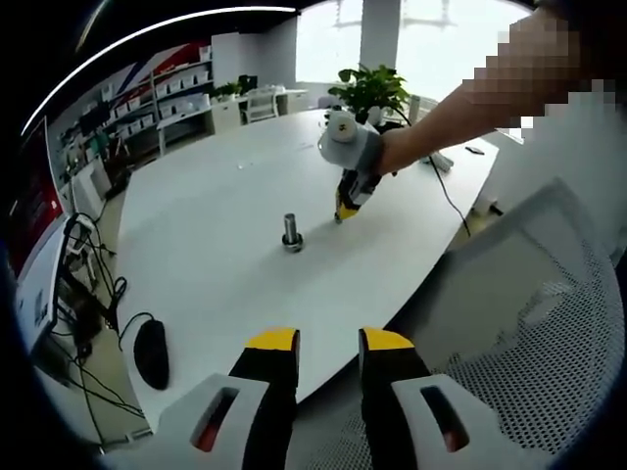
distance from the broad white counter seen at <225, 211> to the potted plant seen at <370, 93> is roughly 85.7cm
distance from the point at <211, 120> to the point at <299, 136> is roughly 293.8cm
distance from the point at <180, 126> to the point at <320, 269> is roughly 521.2cm
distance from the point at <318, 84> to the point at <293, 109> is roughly 69.6cm
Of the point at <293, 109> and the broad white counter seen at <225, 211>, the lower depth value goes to the broad white counter seen at <225, 211>.
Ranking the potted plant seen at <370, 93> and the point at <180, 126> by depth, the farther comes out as the point at <180, 126>.
